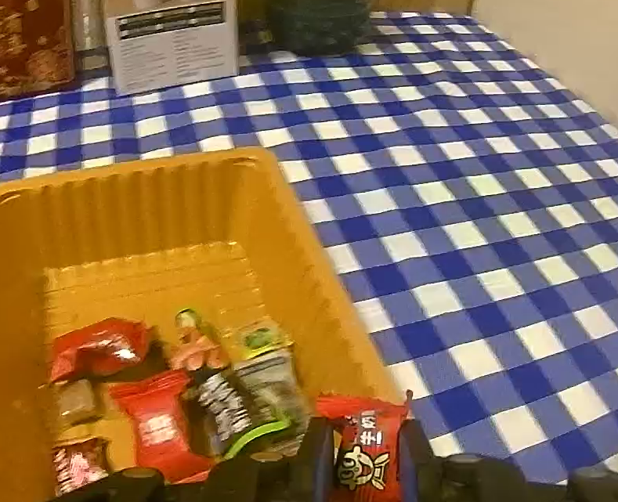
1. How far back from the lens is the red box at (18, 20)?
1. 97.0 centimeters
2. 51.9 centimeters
2
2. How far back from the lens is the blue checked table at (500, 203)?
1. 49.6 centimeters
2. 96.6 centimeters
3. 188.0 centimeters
1
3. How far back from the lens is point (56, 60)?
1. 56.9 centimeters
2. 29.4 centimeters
1
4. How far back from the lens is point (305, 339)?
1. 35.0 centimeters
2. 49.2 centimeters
1
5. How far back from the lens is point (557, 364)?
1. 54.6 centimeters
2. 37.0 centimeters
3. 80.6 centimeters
2
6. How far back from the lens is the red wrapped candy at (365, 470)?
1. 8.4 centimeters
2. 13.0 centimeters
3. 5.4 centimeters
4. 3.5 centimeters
2
